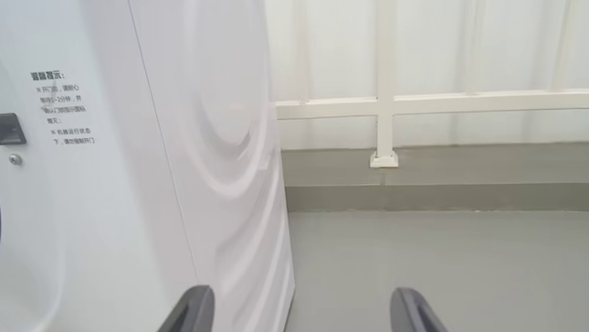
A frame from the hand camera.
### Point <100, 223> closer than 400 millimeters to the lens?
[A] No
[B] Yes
[B] Yes

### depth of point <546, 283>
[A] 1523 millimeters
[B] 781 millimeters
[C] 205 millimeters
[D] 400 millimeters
[B] 781 millimeters

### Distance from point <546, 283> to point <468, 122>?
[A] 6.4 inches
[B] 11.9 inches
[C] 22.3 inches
[C] 22.3 inches

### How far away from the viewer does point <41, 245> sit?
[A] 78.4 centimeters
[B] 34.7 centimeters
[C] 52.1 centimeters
[B] 34.7 centimeters

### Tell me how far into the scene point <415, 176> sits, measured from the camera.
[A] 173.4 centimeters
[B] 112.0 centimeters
[B] 112.0 centimeters

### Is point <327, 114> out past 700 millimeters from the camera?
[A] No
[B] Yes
[B] Yes

